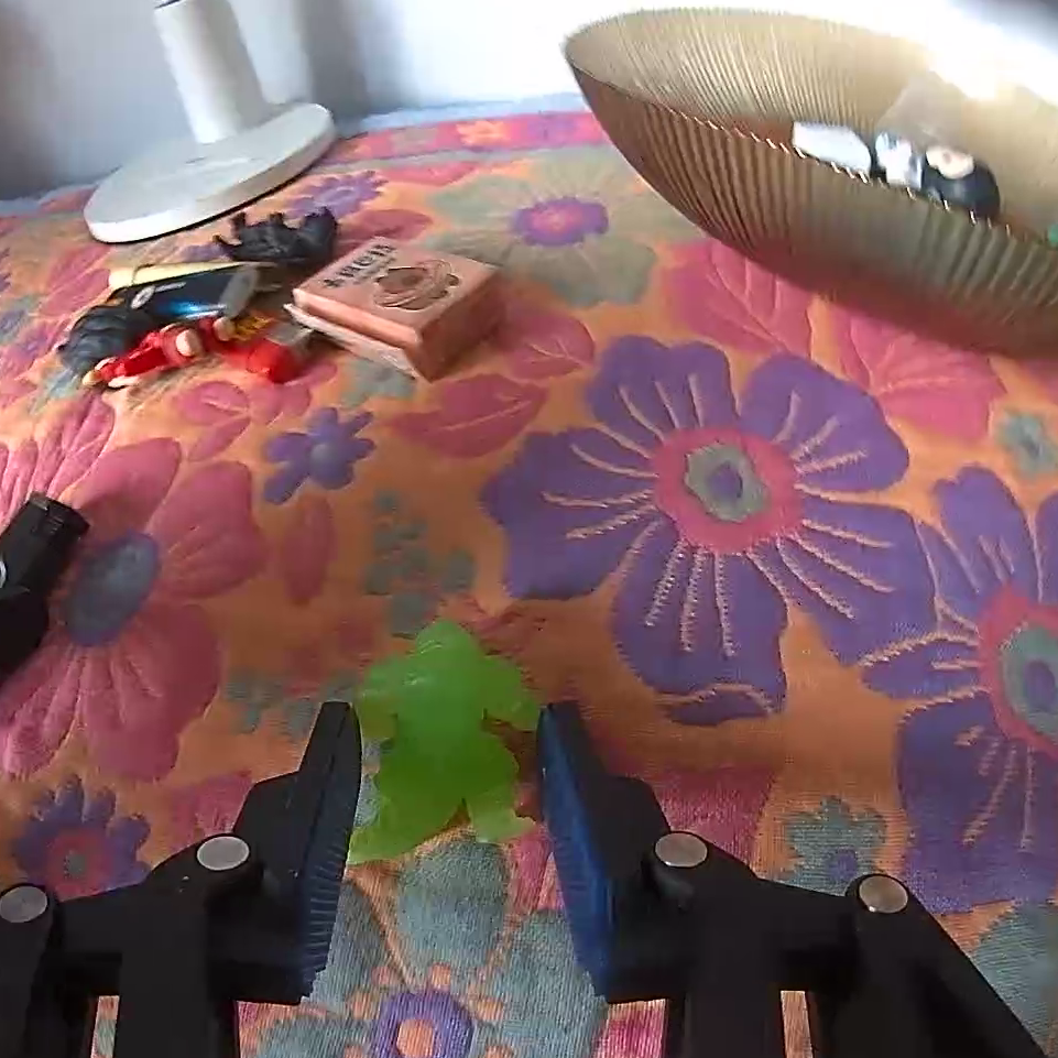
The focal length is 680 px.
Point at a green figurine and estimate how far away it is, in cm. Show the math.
Position in the image: (429, 700)
Edge pixels: (441, 829), (451, 623)
Apparent size = √((451 − 441)² + (829 − 623)²) = 206 px
Real size ≈ 3.9 cm
Distance = focal length × real size / apparent size = 680 × 3.9 / 206 = 12.9 cm
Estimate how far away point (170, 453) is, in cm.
19.9
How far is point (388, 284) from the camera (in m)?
0.20
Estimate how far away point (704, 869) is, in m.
0.07
